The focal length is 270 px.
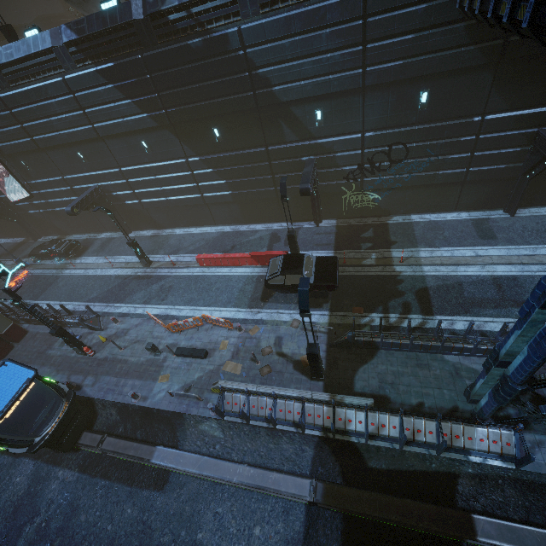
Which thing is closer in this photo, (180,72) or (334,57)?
(334,57)

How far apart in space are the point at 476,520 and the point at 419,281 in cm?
996

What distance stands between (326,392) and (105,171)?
894 inches

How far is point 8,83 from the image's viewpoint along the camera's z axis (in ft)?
60.6

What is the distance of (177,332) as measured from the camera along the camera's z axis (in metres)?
16.2

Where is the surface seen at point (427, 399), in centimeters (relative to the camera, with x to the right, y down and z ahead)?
(623, 509, 1098)

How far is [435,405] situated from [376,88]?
15.5m

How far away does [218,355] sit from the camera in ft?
47.5

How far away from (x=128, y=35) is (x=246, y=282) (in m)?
15.7

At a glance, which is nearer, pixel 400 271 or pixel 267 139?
pixel 400 271

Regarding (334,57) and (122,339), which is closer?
(334,57)

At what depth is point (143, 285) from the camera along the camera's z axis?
20.0 m

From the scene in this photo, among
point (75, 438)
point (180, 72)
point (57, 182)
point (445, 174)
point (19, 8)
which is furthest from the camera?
point (19, 8)

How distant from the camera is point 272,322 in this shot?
15258 mm

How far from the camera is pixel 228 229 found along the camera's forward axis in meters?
22.9

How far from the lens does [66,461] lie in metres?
13.3

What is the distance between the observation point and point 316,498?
984 cm

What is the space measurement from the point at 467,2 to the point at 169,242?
2211 cm

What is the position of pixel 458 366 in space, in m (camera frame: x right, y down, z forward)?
(7.89, 3.97, 11.60)

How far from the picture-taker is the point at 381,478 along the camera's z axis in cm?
1027

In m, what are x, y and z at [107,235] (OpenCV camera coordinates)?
(-16.15, -3.71, 26.70)

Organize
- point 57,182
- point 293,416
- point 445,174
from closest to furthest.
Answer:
point 293,416 → point 445,174 → point 57,182

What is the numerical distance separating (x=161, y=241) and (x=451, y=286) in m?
21.6
